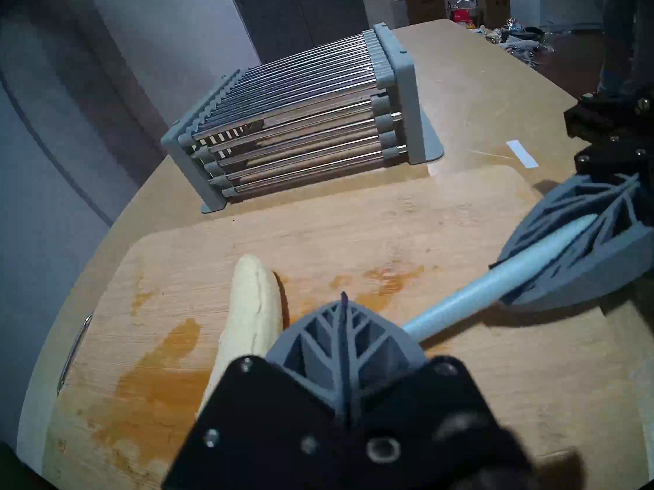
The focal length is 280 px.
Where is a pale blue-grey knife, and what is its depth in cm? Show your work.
Pixel: (472, 297)
Endpoints: (496, 266), (511, 290)
Size in pixels = √((511 − 496)² + (290 − 266)²) = 28 px
Real size ≈ 1.1 cm
Depth = focal length × real size ÷ size in pixels = 280 × 1.1 ÷ 28 = 11.0 cm
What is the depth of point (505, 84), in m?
0.333
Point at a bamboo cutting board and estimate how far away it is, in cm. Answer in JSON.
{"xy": [391, 232], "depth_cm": 18.8}
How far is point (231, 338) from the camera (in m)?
0.130
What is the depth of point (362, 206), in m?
0.214
